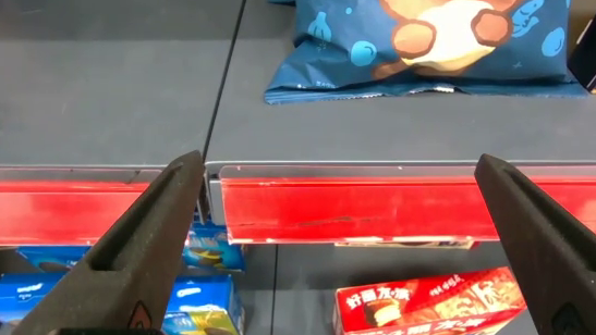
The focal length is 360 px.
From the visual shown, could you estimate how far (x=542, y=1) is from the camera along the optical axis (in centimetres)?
18.3

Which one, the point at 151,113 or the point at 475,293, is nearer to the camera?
the point at 151,113

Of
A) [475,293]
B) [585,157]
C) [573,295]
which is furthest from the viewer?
[475,293]

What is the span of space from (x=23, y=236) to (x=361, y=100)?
8.78 inches

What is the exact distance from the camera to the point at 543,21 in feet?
0.619

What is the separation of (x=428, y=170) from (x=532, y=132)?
0.076 meters

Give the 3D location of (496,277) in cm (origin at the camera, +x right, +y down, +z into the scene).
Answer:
(26.2, 14.6, 44.7)

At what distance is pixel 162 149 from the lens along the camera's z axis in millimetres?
211

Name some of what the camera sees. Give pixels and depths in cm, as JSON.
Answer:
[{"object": "blue bear bag", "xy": [428, 34], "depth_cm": 19.1}]

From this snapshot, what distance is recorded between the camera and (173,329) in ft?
1.557

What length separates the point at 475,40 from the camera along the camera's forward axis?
0.192 metres

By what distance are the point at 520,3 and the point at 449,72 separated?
1.92 inches

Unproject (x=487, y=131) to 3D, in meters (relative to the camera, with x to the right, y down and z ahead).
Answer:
(0.115, -0.022, 0.208)

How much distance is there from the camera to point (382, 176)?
0.191m

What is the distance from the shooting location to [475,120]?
214mm

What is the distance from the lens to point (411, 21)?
0.190m

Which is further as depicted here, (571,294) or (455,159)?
(455,159)
